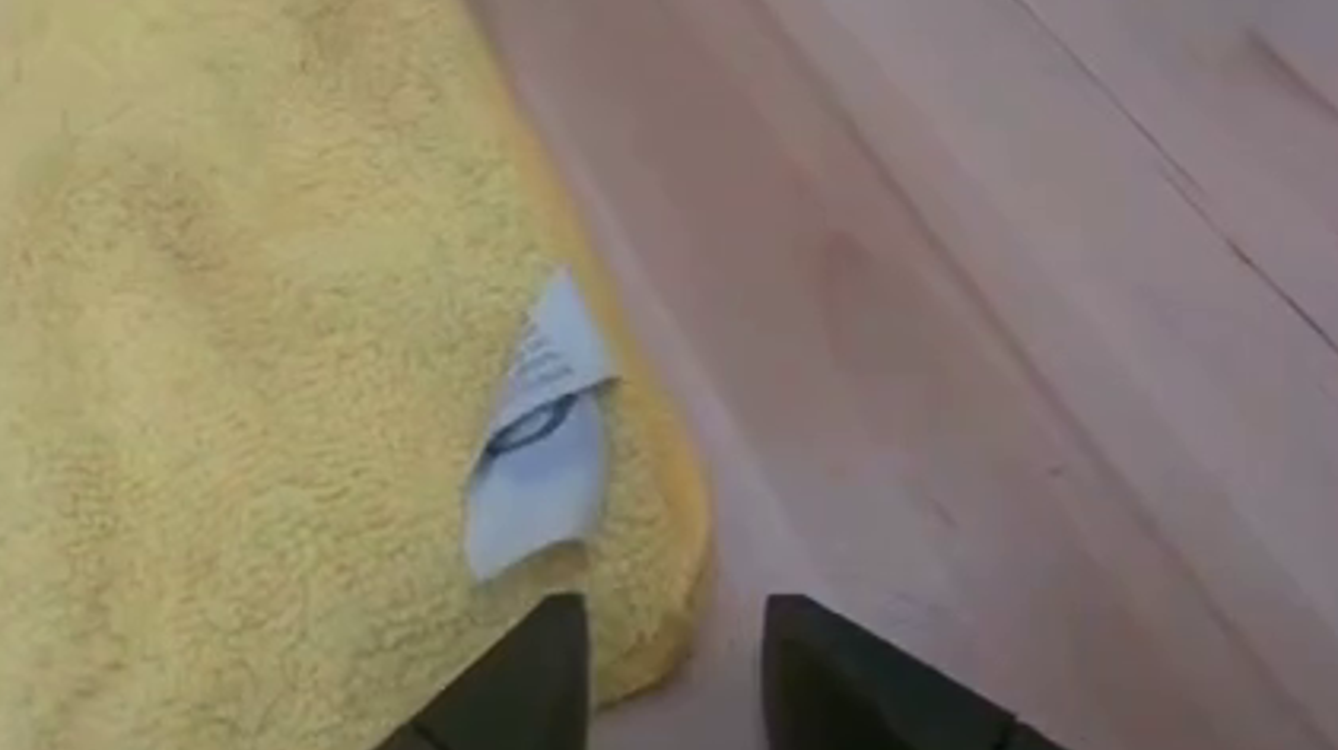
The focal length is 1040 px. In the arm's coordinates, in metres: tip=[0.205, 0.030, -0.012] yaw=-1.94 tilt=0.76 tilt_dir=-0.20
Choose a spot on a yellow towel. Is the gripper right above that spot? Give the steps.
Yellow towel: pixel (58, 230)
Where the gripper would land: (677, 642)
Error right in the image: about -0.090 m
Error up in the image: about 0.065 m
Image right, in the arm's axes = (cos(yaw), sin(yaw)) = (cos(-1.94), sin(-1.94)) = (-0.361, -0.933)
Image up, in the arm's axes = (-sin(yaw), cos(yaw)) = (0.933, -0.361)
Move = error right * image right + error up * image up = -0.090 * (-0.361, -0.933) + 0.065 * (0.933, -0.361) = (0.093, 0.061) m
New position = tip + move = (0.205, 0.030) + (0.093, 0.061) = (0.298, 0.091) m
Length of the move = sqrt(0.093^2 + 0.061^2) = 0.111 m
Lined up (within 0.02 m)? 0.111 >= 0.02, so no
